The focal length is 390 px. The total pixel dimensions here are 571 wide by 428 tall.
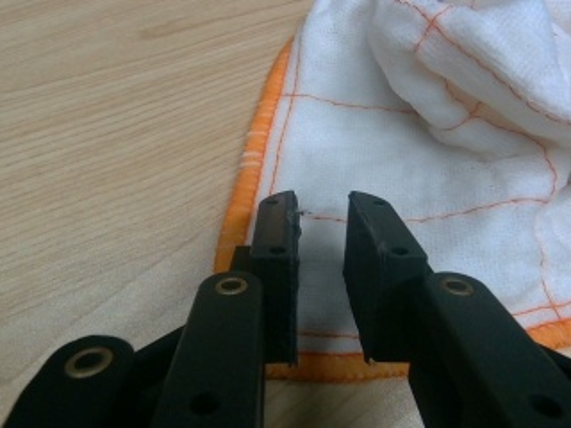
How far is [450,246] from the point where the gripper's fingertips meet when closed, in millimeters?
39

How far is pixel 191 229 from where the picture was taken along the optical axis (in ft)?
0.379

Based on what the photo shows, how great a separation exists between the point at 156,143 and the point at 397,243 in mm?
90

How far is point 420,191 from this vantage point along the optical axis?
12.3 cm

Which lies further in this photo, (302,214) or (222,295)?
(302,214)

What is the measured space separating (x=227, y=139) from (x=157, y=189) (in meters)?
0.029

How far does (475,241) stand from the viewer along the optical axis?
0.116m

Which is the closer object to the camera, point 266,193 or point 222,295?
point 222,295

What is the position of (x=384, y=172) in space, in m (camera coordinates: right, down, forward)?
(0.032, -0.014, 0.126)

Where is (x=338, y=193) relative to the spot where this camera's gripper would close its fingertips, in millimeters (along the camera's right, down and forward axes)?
(6, -13, 5)

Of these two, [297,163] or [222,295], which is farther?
[297,163]

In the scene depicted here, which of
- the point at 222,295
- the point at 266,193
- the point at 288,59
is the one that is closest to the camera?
the point at 222,295

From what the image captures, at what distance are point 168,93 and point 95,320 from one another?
0.269ft

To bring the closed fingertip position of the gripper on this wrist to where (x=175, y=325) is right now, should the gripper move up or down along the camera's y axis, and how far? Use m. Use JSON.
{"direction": "down", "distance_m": 0.023}

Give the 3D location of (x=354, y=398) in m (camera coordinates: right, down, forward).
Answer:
(0.017, 0.046, 0.095)

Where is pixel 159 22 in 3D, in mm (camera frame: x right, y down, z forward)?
(-52, -79, 158)

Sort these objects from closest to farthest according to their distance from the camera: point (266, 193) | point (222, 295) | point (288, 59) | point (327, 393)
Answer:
point (222, 295) → point (327, 393) → point (266, 193) → point (288, 59)

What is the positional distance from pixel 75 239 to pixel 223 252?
0.044 meters

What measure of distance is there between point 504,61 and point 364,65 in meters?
0.055

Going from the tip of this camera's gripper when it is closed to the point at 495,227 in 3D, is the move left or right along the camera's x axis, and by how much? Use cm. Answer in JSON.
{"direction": "right", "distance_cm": 5.4}

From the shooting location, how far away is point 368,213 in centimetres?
8.7

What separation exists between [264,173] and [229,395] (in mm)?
84

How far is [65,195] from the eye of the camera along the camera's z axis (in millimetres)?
120

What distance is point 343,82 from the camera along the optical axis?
0.468ft

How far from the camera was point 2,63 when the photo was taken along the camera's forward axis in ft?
0.478

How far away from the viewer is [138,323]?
103 mm

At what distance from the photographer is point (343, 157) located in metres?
0.128
